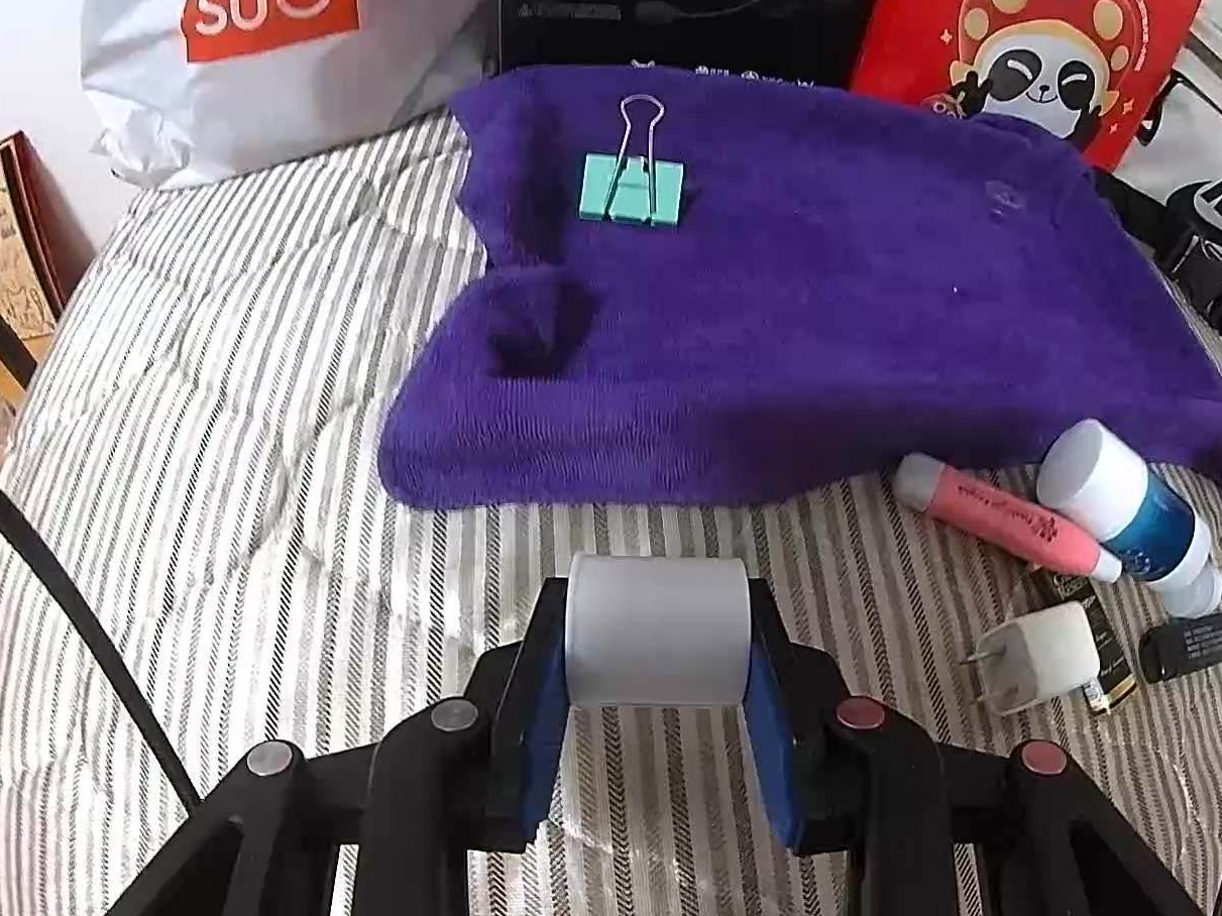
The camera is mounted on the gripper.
With pixel rows counted downward from the top edge, which has the smaller row number, the pink tube seen at (929, 487) or the teal binder clip seen at (639, 192)? The teal binder clip.
Scanning the photo from top to bottom, do you reach the teal binder clip seen at (639, 192) after the white cylinder seen at (650, 628)? No.
Would the white cylinder seen at (650, 628) need a longer hook than the pink tube seen at (929, 487) to pull it in to the camera? No.
Would the part of the purple towel seen at (874, 282) be in the half of this photo touching the neighbouring image if the neighbour went on the right? Yes.
Suppose someone insists the teal binder clip seen at (639, 192) is not farther from the camera than the white cylinder seen at (650, 628). Are they wrong or right? Wrong.
Sorting the white cylinder seen at (650, 628) and the pink tube seen at (929, 487) by pixel row counted from the top, smallest first, which ends up first in the list: the white cylinder seen at (650, 628) or the pink tube seen at (929, 487)? The pink tube.
